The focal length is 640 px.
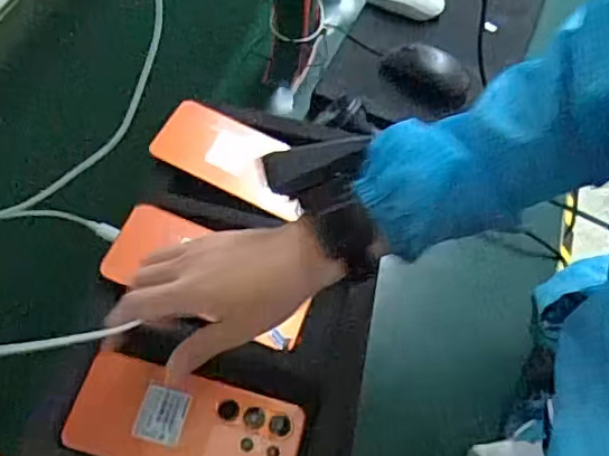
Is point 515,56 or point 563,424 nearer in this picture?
point 563,424

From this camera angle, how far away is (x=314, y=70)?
0.828 m

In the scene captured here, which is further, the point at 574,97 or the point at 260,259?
the point at 260,259

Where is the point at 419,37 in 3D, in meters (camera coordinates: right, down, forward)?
(0.152, -0.257, 0.871)

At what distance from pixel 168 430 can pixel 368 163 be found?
244 millimetres

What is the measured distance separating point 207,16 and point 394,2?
0.815 feet

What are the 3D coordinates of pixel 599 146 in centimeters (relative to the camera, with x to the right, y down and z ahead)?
(17.8, -5.0, 40.4)

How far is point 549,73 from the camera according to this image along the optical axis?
39.2 centimetres

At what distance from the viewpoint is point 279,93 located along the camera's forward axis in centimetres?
80.3

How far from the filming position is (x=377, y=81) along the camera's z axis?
2.593 ft

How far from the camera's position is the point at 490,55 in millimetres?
906

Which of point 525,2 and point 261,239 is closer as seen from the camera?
point 261,239

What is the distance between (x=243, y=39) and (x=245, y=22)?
0.027 metres

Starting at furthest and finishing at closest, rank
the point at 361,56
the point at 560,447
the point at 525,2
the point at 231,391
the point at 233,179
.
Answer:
the point at 525,2
the point at 361,56
the point at 233,179
the point at 231,391
the point at 560,447

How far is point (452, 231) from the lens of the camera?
43.4 cm

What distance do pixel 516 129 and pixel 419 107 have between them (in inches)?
16.66

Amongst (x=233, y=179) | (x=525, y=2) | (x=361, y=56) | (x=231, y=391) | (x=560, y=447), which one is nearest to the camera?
(x=560, y=447)

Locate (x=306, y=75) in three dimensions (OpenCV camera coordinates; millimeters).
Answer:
(1, -199, 830)

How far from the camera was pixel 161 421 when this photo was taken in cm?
47.2

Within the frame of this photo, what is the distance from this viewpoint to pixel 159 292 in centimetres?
40.7

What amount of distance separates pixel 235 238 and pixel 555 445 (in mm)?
227

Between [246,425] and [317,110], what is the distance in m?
0.440

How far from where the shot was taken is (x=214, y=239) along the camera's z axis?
441 millimetres
